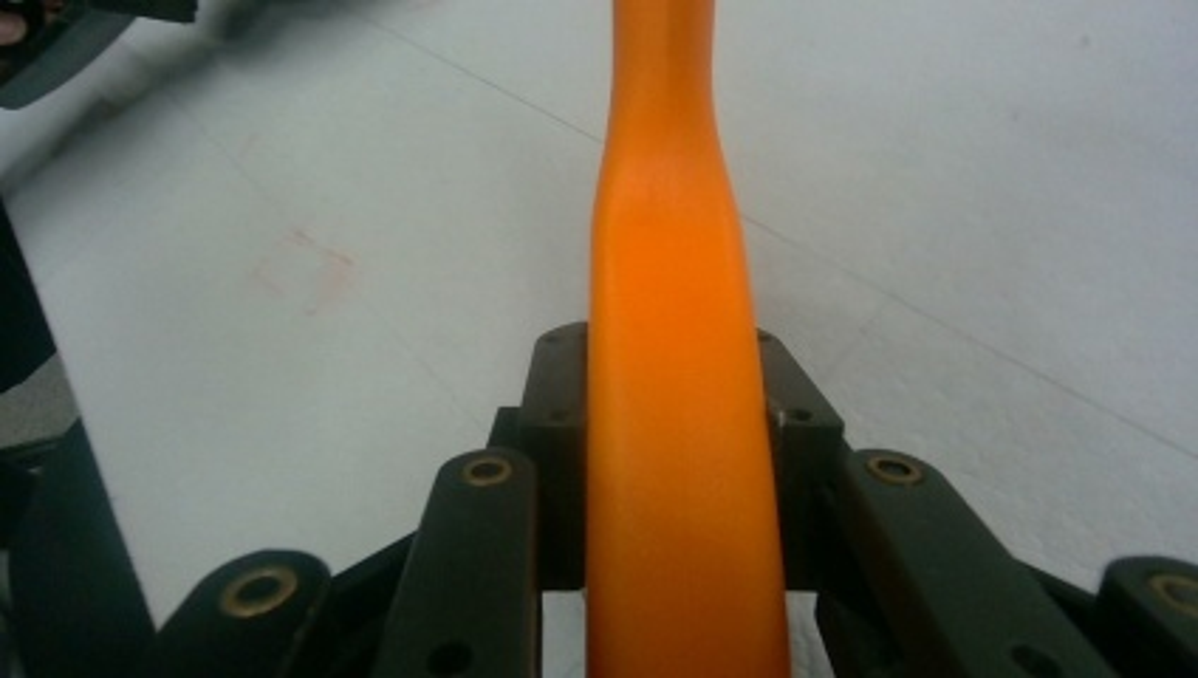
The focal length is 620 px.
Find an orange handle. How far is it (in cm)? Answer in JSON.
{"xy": [685, 552], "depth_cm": 7.0}
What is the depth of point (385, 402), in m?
0.19
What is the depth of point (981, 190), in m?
0.15
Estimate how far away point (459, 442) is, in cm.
17.2
